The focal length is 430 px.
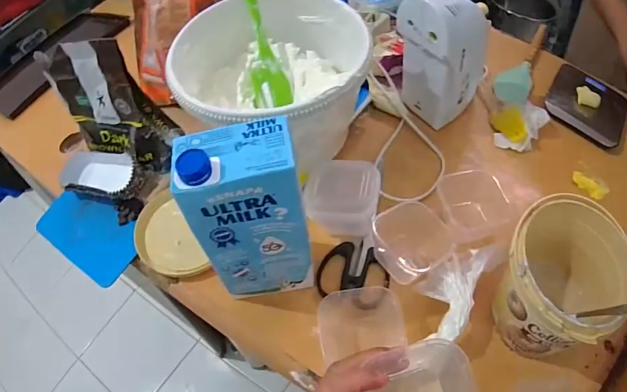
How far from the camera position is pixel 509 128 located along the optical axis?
562mm

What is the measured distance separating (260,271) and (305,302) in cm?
7.1

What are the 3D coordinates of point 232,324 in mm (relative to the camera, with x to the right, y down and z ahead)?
(-86, 135, 432)

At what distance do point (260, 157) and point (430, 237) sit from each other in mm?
239

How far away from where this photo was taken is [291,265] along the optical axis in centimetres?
40.5

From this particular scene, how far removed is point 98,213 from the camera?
0.539 m

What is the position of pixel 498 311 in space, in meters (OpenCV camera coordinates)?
(0.194, 0.111, 0.399)

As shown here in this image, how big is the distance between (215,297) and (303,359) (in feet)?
0.397

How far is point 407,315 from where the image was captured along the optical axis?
41.7cm

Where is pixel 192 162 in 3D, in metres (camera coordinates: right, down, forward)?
(-0.085, -0.025, 0.294)

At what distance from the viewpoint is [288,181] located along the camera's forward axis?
1.026ft

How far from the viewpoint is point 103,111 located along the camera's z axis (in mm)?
501

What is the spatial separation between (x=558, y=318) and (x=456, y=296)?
4.50 inches

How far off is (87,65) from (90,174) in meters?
0.185

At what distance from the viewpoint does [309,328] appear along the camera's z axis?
0.421 m

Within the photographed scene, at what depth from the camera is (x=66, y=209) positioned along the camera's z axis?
1.790 ft

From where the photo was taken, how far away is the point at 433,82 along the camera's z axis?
52.6 cm
